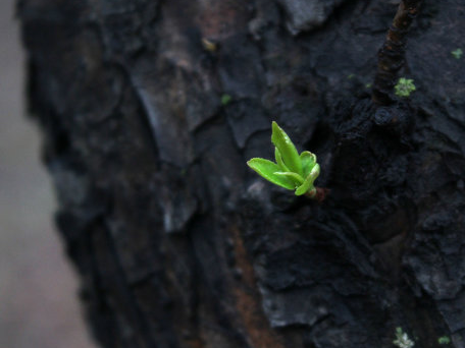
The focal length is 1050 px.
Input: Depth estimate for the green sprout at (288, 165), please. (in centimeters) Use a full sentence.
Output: The camera is separated from the green sprout at (288, 165) by 31.9 centimeters.
